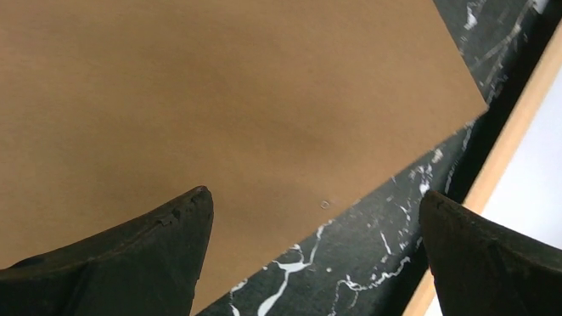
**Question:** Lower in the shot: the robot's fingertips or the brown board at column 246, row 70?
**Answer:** the robot's fingertips

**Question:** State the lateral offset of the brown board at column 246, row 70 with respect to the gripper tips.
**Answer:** left 3.8 cm

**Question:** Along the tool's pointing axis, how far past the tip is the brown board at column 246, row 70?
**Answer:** 7.9 cm

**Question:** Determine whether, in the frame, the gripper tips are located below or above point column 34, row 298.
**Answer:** above

